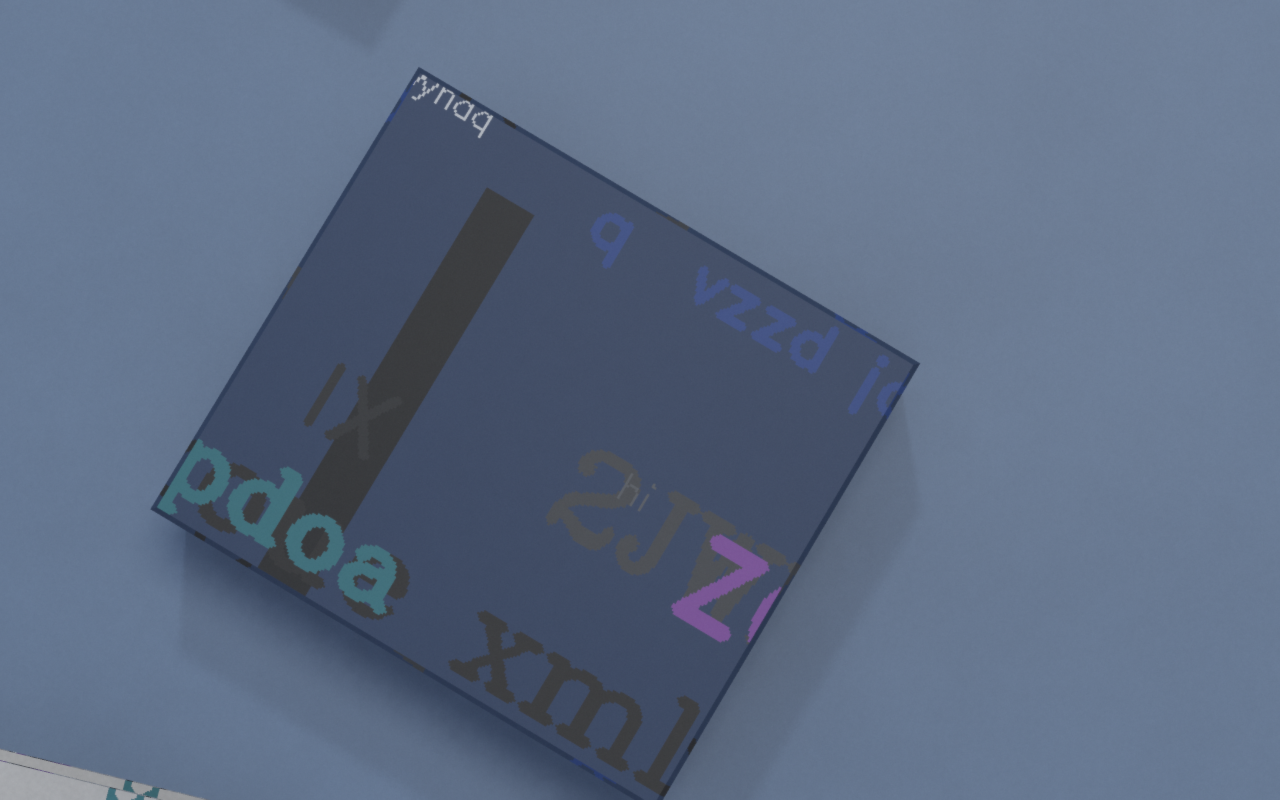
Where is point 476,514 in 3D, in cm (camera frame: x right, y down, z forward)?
(-2.3, 1.6, 33.6)

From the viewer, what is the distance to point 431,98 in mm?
339

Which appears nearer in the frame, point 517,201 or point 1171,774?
point 517,201

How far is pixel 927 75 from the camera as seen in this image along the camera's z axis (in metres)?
0.37

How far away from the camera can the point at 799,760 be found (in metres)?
0.36

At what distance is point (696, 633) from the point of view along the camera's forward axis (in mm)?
335

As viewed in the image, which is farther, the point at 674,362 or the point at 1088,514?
the point at 1088,514

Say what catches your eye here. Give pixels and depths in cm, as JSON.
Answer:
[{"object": "box", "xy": [536, 438], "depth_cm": 33.7}]

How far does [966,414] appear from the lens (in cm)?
36.5

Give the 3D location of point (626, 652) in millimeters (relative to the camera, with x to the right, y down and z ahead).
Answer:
(-2, 35, 335)

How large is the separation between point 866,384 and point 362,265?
73mm

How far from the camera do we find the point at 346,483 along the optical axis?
1.103 ft

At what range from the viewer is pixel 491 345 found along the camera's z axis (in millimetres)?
337

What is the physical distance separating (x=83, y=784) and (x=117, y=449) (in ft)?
0.17

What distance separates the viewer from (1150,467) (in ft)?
1.20

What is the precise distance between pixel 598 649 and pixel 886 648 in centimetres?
5.1
